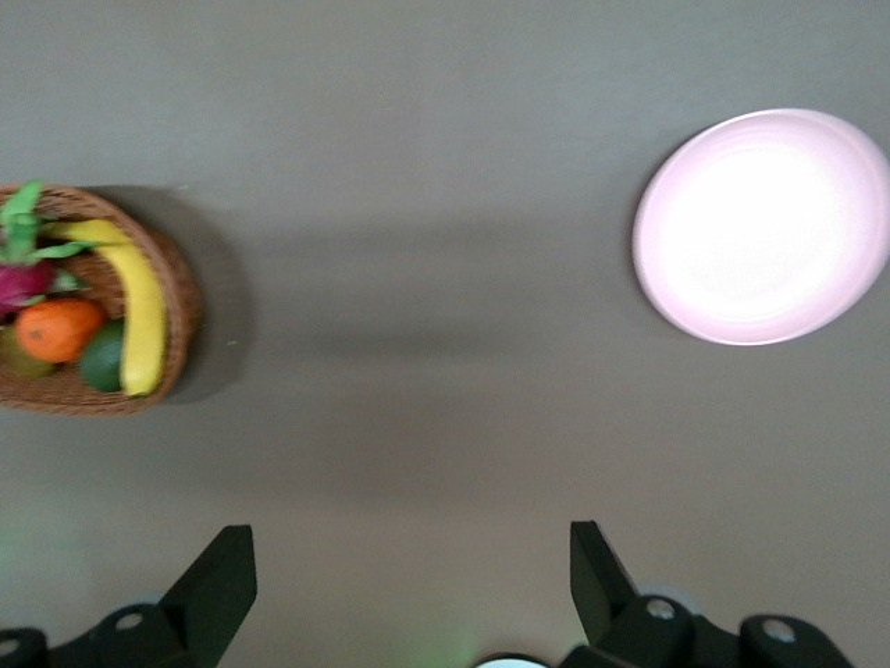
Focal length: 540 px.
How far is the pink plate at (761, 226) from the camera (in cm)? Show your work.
Real size ≈ 19.8 cm
Edges: (760, 112), (760, 344)
Size in pixels = 344 - 112 = 232 px
Depth = focal length · real size / size in pixels = 540 · 19.8 / 232 = 46.1 cm
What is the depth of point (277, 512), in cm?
66.1
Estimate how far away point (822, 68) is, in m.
0.428
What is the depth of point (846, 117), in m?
0.435
